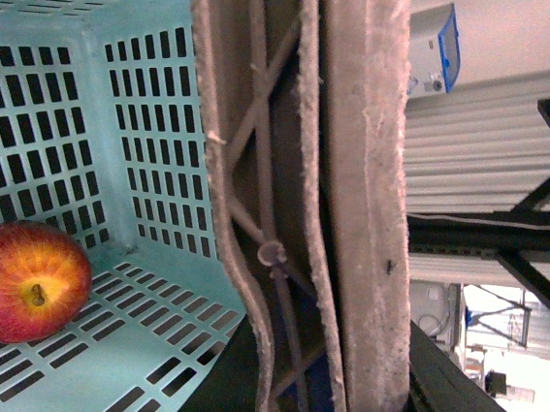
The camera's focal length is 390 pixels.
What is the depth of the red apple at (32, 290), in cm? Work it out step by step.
Physical size ≈ 7.6 cm
Edge pixels: (32, 223), (32, 340)
Size in the image = 340 − 223 = 117 px
Distance = focal length × physical size / size in the image = 390 × 7.6 / 117 = 25.3 cm
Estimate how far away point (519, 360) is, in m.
0.073
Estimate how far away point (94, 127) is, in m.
0.316
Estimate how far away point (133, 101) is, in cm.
30.6
